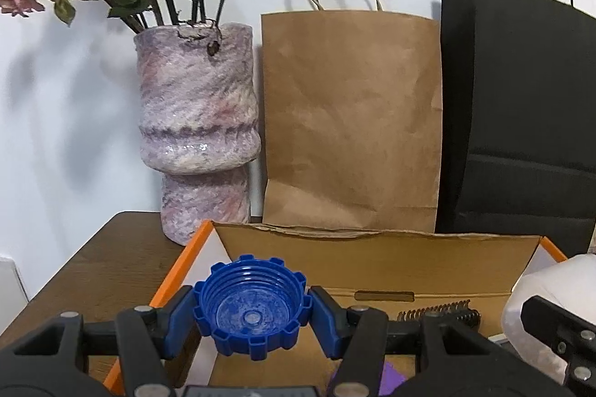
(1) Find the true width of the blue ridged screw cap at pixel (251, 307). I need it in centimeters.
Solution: 4.7 cm
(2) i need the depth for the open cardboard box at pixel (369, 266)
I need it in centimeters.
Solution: 28.6 cm
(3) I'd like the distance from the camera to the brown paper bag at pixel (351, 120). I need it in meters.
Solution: 0.344 m
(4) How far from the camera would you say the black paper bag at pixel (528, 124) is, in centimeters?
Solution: 26.6 cm
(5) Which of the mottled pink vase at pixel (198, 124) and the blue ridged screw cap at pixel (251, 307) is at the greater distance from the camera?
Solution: The mottled pink vase
